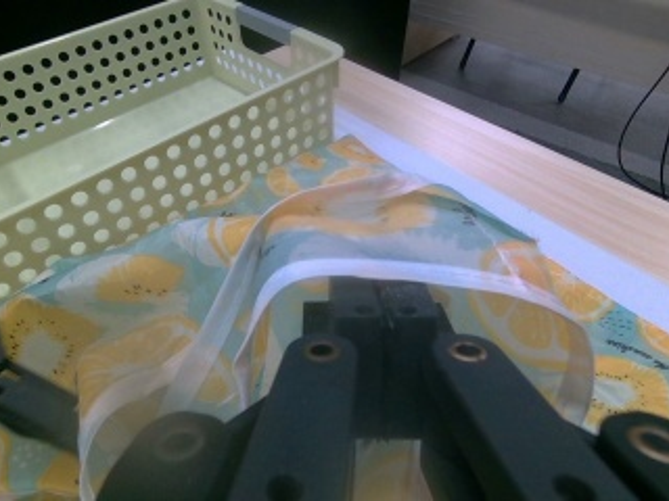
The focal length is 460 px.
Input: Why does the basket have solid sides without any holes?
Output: The basket's sides aren't solid; they are covered in round holes.
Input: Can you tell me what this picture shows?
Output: A dark gripper is at a see-through bag with white edging, which lies on a fruit-patterned cloth beside a pale green perforated basket on a table.
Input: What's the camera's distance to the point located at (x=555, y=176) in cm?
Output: 37.1
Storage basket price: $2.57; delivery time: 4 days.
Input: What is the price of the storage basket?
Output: The storage basket's price is $2.57.
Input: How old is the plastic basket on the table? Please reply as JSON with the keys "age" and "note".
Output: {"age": null, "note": "The photo can't show how old the basket is."}
